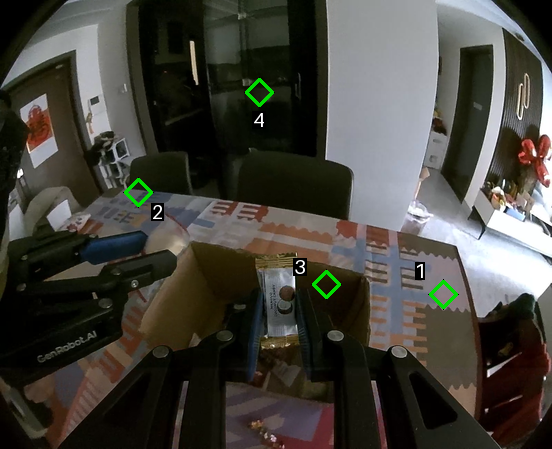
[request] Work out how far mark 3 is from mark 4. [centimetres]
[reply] 131.8 cm
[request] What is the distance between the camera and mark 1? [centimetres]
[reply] 34.5 cm
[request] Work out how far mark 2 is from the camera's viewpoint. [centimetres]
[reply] 73.7 cm
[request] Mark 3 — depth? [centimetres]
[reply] 25.0 cm
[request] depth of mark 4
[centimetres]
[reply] 111.5 cm
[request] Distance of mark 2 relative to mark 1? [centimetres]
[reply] 106.7 cm
